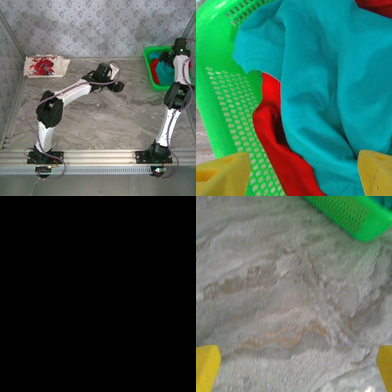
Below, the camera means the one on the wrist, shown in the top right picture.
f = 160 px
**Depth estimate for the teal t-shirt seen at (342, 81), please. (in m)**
The depth is 0.14 m.

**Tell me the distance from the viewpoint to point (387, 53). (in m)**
Its depth is about 0.13 m.

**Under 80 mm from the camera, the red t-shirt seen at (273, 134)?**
no

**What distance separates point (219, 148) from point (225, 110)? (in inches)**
approx 2 in

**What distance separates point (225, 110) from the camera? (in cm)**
Around 19 cm.

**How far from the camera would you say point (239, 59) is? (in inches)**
That's 8 in.

